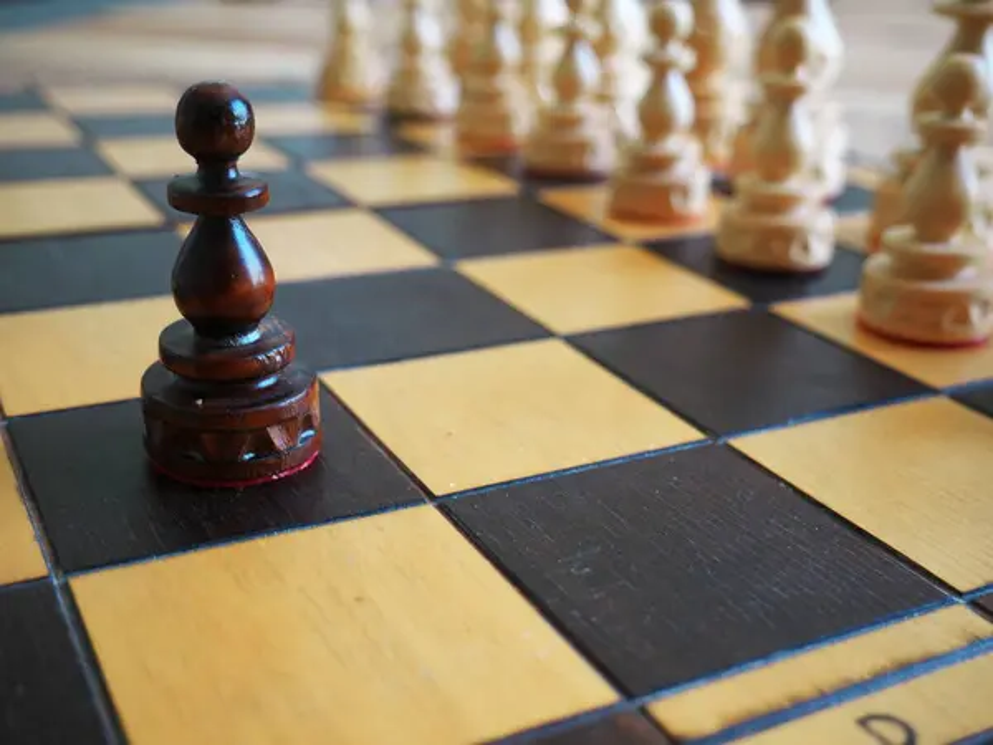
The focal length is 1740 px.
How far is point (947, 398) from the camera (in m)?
0.268
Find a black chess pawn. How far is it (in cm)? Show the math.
Pixel: (224, 322)
Opposite edges: (211, 83), (234, 484)
Span in the image = sqrt((234 - 211)**2 + (484 - 83)**2) = 402 px
Actual span ~ 5.2 cm
Distance = focal length * actual span / span in the image = 1740 * 5.2 / 402 = 22.5 cm
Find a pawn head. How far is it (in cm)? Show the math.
Pixel: (214, 123)
Opposite edges: (184, 93), (244, 151)
Span in the image = sqrt((244 - 184)**2 + (151 - 93)**2) = 83 px
Actual span ~ 1.0 cm
Distance = focal length * actual span / span in the image = 1740 * 1.0 / 83 = 21.0 cm
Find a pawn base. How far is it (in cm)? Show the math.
Pixel: (229, 408)
Opposite edges: (141, 396), (320, 419)
Span in the image = sqrt((320 - 141)**2 + (419 - 396)**2) = 180 px
Actual span ~ 2.3 cm
Distance = focal length * actual span / span in the image = 1740 * 2.3 / 180 = 22.2 cm
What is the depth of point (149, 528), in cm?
21.7
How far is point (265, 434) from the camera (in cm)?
22.7
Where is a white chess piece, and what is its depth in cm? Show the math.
Pixel: (780, 173)
Opposite edges: (773, 269), (793, 17)
Span in the image = sqrt((793 - 773)**2 + (269 - 17)**2) = 253 px
Actual span ~ 4.7 cm
Distance = focal length * actual span / span in the image = 1740 * 4.7 / 253 = 32.3 cm
